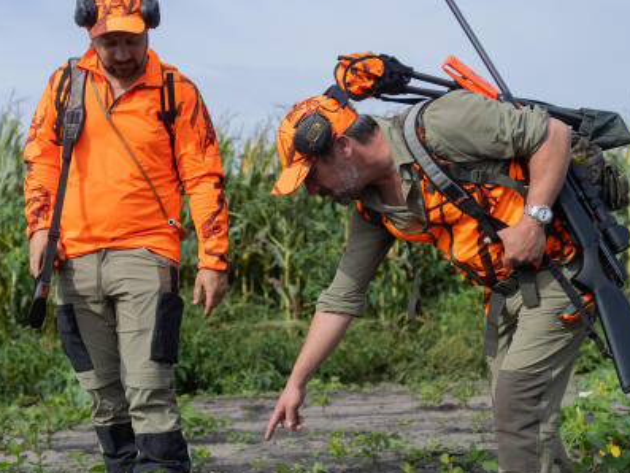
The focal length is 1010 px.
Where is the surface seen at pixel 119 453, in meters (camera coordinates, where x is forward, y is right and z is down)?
(4.15, -0.81, 0.90)

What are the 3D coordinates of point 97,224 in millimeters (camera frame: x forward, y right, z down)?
(3962, -868, -47)

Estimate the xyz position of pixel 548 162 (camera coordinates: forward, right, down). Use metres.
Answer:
(3.34, 0.75, -0.24)

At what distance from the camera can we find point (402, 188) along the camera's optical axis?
11.5 ft

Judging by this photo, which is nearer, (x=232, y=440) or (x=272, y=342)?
(x=232, y=440)

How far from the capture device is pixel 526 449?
350cm

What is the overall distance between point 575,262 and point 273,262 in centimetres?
667

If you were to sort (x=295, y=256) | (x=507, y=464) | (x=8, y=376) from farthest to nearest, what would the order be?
(x=295, y=256) > (x=8, y=376) > (x=507, y=464)

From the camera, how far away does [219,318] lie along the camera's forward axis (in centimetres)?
946

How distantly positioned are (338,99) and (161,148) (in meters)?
0.93

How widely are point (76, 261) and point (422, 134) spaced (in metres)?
1.51

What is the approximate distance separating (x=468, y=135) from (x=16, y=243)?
619 cm

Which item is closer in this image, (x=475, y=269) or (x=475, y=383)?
(x=475, y=269)

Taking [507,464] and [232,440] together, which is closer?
[507,464]

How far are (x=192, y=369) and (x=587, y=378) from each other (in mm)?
3276

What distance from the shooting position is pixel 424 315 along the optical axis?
10195 millimetres

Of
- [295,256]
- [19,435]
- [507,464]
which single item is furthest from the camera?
[295,256]

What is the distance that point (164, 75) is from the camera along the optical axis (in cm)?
410

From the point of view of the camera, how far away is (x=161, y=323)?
3.87 m

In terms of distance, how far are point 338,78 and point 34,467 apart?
115 inches

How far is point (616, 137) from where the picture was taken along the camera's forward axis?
146 inches

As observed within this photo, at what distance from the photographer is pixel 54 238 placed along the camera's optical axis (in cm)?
400

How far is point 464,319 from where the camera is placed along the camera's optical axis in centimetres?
957
